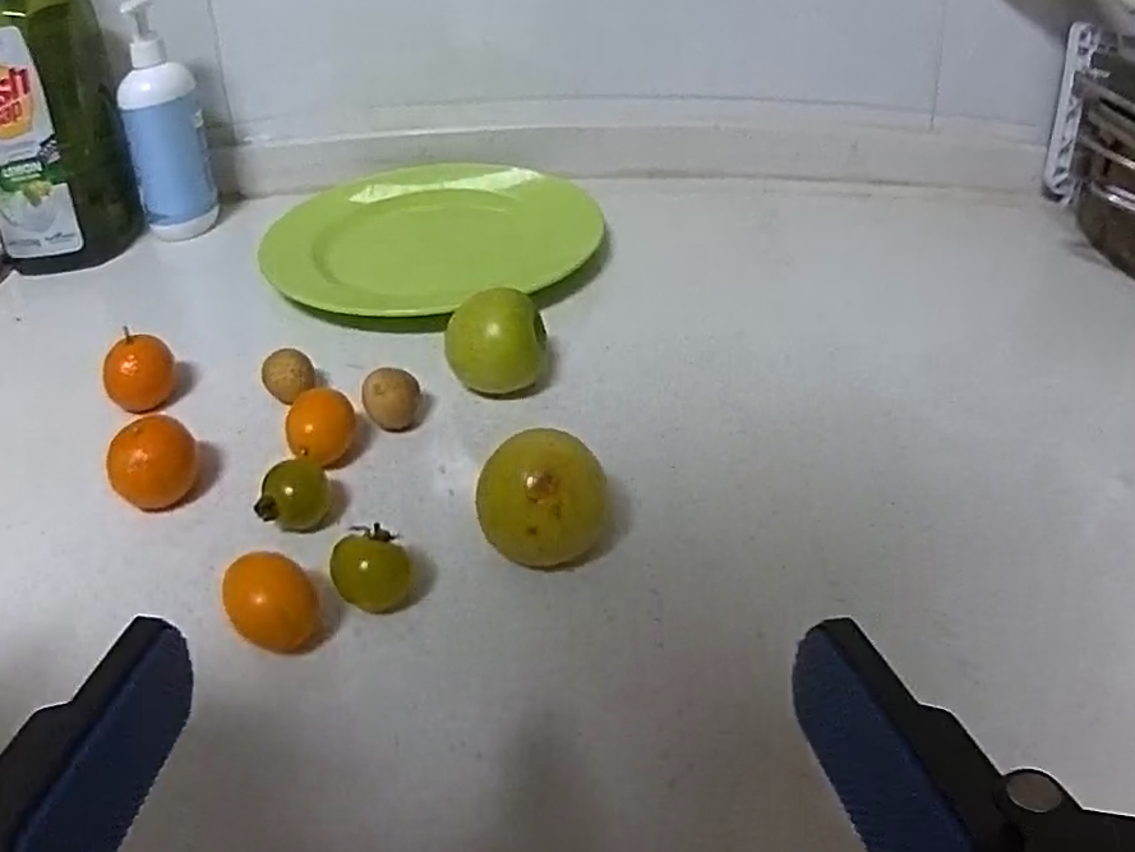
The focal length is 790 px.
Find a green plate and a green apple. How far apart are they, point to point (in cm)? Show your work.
Green plate: pixel (386, 245), depth ≈ 51.0 cm
Green apple: pixel (498, 331), depth ≈ 35.3 cm
Gap across the image ≈ 10.1 cm
Depth gap = 51.0 − 35.3 = 15.7 cm
Straight-line distance = √(gap across the image² + depth gap²) = √(10.1² + 15.7²) = 18.7 cm
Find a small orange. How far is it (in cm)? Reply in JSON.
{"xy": [151, 459], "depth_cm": 30.8}
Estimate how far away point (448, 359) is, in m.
0.374
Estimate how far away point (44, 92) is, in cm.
45.5
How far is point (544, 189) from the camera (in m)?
0.541
